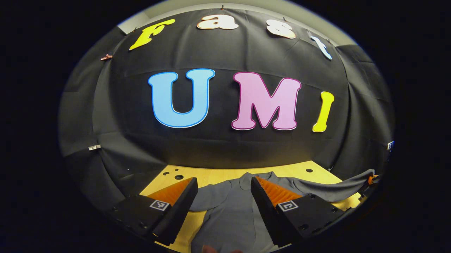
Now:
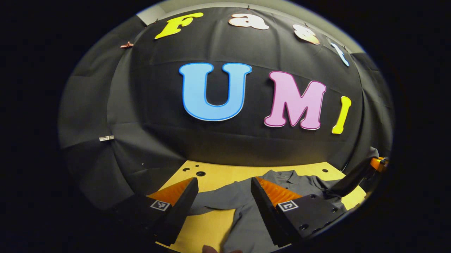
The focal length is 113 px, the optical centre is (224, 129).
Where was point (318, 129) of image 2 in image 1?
[294, 129]
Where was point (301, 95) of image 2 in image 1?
[271, 95]
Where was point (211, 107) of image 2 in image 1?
[178, 115]
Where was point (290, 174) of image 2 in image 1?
[269, 175]
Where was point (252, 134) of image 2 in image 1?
[221, 138]
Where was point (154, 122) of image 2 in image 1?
[133, 131]
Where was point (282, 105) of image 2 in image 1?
[250, 107]
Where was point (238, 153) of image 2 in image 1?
[211, 156]
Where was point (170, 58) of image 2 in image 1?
[140, 69]
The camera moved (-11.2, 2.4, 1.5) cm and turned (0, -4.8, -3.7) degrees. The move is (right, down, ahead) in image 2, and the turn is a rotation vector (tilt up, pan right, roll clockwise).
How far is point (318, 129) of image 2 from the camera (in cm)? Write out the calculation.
Same point in image 1: (294, 129)
Lens distortion: too large to triangulate
Depth ≈ 52.0 cm
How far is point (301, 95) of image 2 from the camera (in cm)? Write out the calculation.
Same point in image 1: (271, 95)
Lens distortion: too large to triangulate
Depth ≈ 46.3 cm
